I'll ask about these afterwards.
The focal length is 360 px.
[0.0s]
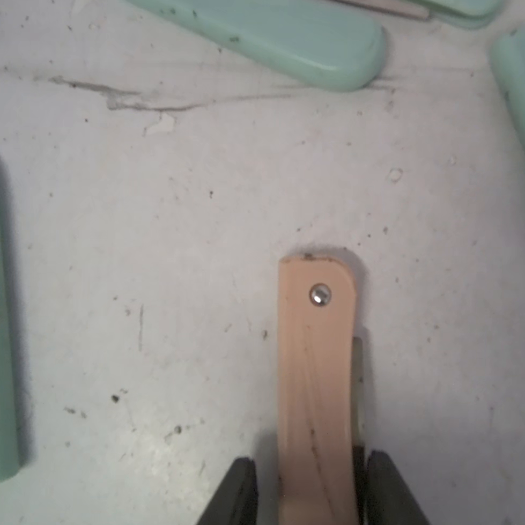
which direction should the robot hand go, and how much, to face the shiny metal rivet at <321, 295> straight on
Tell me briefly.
It needs 0.3 cm to the right and 4.0 cm up.

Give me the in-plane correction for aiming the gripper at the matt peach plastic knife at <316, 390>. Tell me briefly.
You'd go 0.2 cm to the right and 2.2 cm up.

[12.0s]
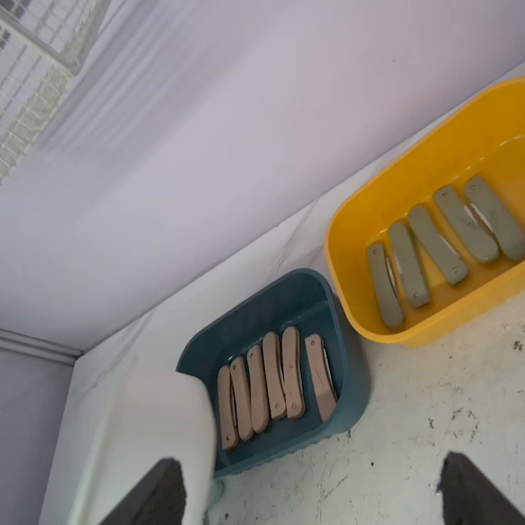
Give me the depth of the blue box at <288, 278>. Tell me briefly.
About 41.7 cm from the camera.

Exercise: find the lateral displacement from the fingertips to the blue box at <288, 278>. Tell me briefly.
From here, 2.4 cm to the left.

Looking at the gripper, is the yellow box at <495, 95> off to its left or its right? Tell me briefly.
It's right for the yellow box at <495, 95>.

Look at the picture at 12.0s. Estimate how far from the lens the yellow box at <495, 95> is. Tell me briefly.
The depth is 33.3 cm.

